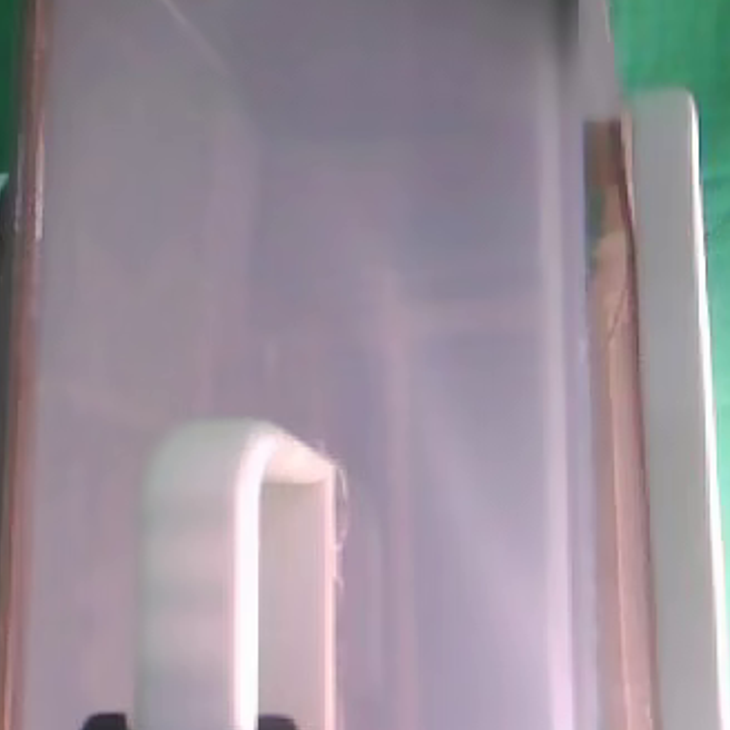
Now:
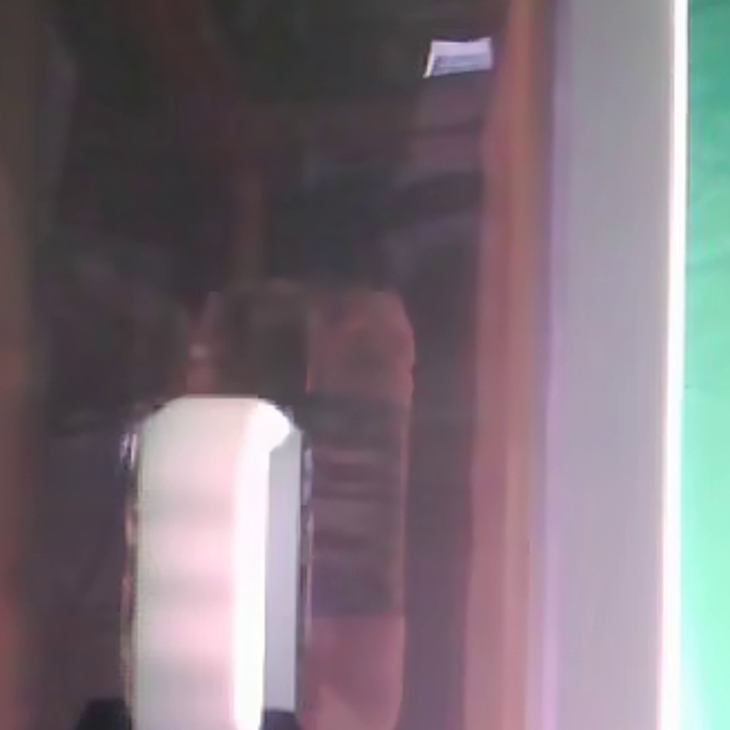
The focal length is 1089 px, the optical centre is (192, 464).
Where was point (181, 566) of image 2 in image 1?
moved
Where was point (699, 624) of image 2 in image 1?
out of view
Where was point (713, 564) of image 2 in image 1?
out of view
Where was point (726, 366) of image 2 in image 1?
out of view
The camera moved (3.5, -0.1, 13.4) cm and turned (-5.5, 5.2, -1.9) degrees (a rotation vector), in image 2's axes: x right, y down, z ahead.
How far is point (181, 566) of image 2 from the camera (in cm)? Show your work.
Match in image 1: it moved, so can't triangulate
Estimated depth ≈ 10.2 cm
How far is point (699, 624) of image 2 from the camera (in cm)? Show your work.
Match in image 1: out of view, so can't triangulate
Estimated depth ≈ 34.7 cm
